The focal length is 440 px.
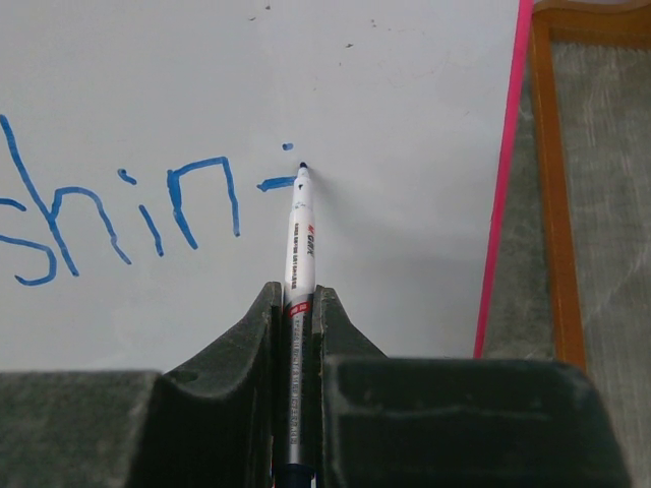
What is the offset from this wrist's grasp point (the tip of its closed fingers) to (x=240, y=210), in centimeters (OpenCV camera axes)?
(-3.1, -3.3, 4.8)

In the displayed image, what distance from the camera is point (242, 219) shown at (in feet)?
0.66

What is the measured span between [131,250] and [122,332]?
53mm

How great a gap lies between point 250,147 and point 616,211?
35.8cm

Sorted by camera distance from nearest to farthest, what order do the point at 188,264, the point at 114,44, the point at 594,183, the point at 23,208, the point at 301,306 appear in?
the point at 301,306 → the point at 114,44 → the point at 23,208 → the point at 188,264 → the point at 594,183

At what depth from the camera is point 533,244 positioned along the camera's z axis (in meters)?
0.38

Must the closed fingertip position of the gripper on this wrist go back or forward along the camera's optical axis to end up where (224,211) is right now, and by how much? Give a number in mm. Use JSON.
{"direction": "forward", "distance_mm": 47}

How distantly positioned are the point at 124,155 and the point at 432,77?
0.416 feet

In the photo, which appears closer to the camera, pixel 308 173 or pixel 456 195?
pixel 308 173

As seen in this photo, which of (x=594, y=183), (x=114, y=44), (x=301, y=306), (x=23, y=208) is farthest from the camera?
(x=594, y=183)

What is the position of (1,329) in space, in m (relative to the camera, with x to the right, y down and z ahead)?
(-0.155, 0.041, 0.208)

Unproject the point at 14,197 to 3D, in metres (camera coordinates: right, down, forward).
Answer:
(-0.124, -0.018, 0.173)

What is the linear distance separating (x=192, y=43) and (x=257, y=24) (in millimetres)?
24

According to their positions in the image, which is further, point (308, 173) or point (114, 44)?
point (308, 173)

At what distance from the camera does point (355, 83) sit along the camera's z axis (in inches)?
6.85

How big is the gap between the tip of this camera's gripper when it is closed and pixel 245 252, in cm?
7.1

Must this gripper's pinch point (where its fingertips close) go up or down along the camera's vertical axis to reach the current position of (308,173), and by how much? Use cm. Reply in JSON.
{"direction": "up", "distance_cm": 4.9}

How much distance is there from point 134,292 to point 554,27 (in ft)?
1.50

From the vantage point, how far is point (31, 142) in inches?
6.42

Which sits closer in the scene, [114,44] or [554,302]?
[114,44]

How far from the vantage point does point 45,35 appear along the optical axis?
14.6 centimetres

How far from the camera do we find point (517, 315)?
0.36 meters

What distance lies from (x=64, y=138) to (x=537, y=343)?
0.35 m

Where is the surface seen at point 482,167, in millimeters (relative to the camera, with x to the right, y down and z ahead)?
(73, -36, 206)

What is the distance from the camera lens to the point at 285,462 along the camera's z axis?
96 mm

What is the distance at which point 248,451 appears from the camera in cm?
7.1

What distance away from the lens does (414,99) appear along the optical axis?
181 mm
